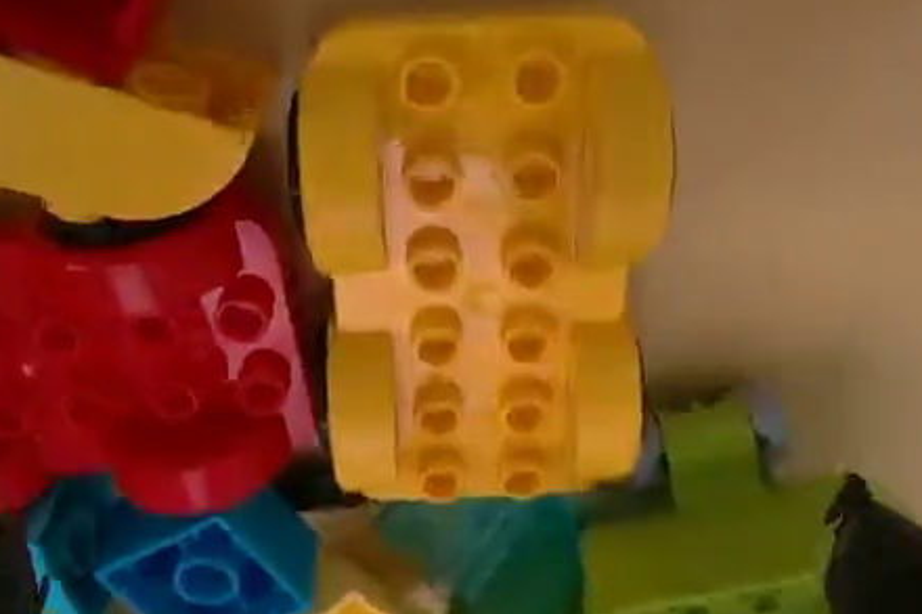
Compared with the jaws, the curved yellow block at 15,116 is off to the left.
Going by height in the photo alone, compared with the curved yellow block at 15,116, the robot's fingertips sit lower.
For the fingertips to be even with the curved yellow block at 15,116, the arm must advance 4.4 centimetres.
